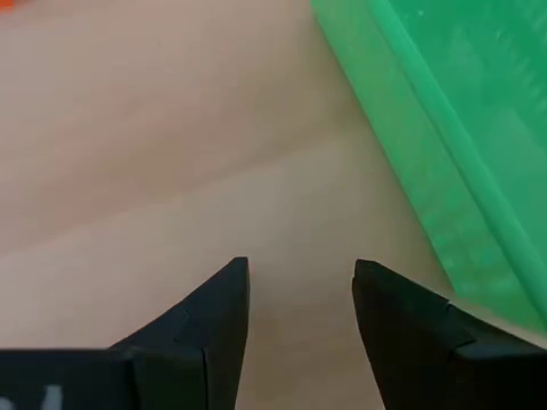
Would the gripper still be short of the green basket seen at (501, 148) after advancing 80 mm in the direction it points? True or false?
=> False
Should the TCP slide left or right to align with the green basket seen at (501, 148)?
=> Right
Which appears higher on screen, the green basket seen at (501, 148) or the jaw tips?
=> The green basket seen at (501, 148)
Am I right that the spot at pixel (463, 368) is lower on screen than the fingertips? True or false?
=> True
